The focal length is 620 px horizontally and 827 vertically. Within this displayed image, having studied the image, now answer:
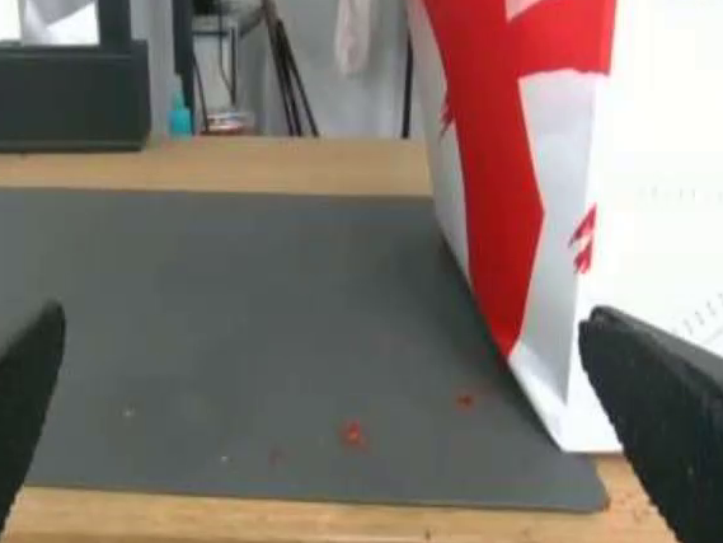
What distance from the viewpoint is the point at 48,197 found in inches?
22.09

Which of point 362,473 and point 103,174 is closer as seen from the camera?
point 362,473

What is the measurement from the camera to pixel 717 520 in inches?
3.76

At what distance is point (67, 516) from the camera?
209 mm

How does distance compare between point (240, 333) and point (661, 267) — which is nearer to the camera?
point (661, 267)

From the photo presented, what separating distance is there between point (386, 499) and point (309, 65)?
8.897ft

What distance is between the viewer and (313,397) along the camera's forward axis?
298 mm

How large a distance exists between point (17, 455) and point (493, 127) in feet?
0.779

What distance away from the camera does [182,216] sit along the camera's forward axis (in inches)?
20.70

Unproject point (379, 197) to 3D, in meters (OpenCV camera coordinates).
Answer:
(0.015, -0.054, 0.620)

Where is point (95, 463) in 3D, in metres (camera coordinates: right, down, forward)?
(-0.110, 0.059, 0.239)

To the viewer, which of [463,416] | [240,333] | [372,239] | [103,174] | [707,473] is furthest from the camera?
[103,174]

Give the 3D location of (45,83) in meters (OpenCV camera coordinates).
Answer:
(-0.380, -0.172, 0.701)

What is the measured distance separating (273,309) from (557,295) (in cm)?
17.4

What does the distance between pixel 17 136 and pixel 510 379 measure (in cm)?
65.1

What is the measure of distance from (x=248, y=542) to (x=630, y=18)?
0.199m

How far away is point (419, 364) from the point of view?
0.333 meters

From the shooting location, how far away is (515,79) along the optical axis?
0.275m

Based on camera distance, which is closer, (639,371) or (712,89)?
(639,371)

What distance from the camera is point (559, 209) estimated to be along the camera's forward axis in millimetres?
262

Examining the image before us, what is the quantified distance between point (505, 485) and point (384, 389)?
0.254 ft

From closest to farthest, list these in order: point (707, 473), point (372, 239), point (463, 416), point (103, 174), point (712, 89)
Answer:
1. point (707, 473)
2. point (712, 89)
3. point (463, 416)
4. point (372, 239)
5. point (103, 174)

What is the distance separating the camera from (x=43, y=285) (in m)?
0.395
